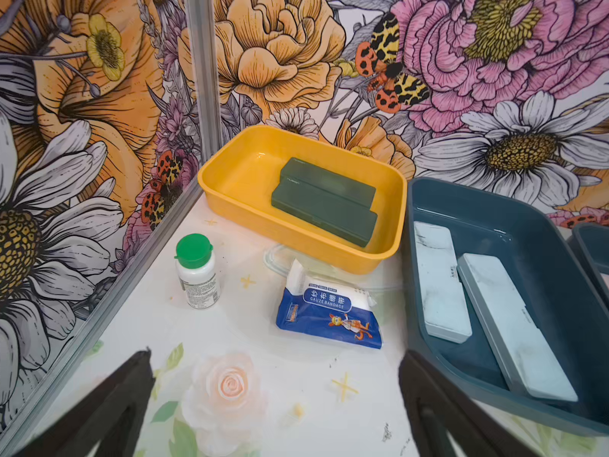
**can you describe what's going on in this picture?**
a few containers and small items sit on a pale, flower-patterned surface, including a yellow tray, dark blue trays, a small bottle and a blue and white packet. behind them is a bold floral backdrop with big daisies, orange and pink blooms and spotted butterflies. dark gripper fingers poke in from the bottom edge.

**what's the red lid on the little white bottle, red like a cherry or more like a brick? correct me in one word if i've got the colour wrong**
green

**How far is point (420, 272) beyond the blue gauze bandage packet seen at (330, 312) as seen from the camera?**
roughly 2.8 inches

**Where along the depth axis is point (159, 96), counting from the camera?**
roughly 15.6 inches

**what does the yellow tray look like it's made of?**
smooth, shiny plastic

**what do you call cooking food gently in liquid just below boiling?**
simmering

